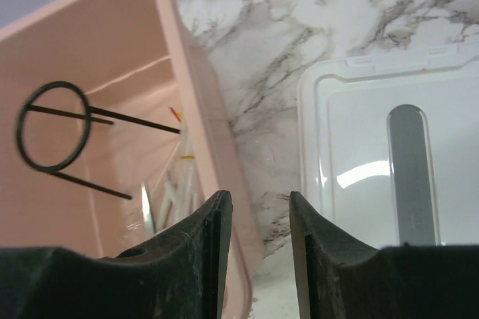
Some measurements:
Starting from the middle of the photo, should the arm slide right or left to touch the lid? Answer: Right
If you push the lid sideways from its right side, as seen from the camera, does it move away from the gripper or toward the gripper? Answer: Toward the gripper
